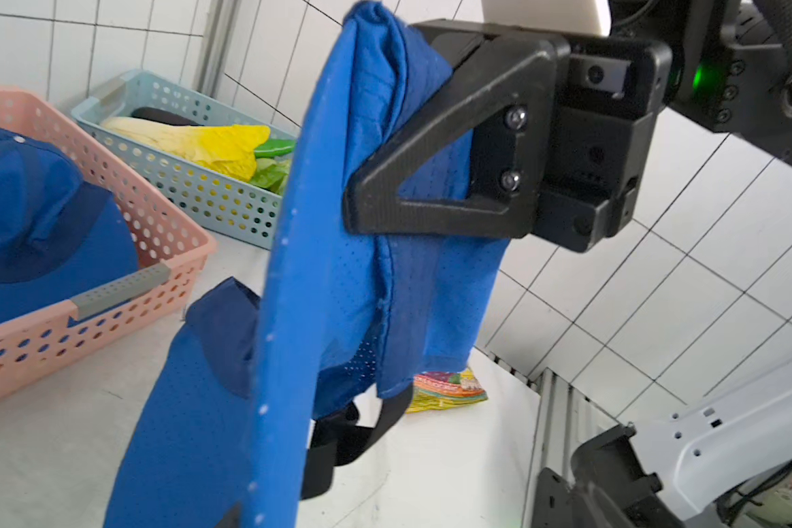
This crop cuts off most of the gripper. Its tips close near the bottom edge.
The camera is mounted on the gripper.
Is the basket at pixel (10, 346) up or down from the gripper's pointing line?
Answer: down
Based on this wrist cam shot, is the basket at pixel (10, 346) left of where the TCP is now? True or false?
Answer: true
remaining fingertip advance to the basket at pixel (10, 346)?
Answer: 189 millimeters
